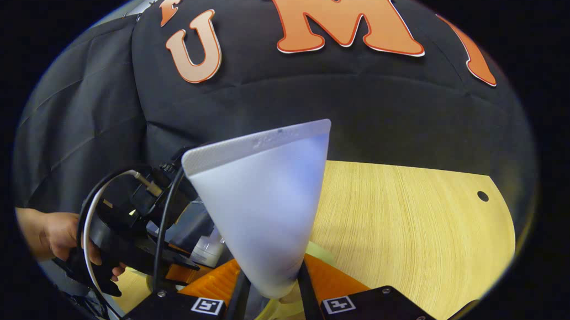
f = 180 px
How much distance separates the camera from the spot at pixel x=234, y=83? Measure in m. 0.471 m
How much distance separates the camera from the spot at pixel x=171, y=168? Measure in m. 0.170 m
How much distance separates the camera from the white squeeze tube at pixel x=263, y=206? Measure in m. 0.066 m
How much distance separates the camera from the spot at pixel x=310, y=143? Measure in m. 0.075 m
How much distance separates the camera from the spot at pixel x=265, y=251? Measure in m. 0.075 m
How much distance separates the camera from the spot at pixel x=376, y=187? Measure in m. 0.421 m
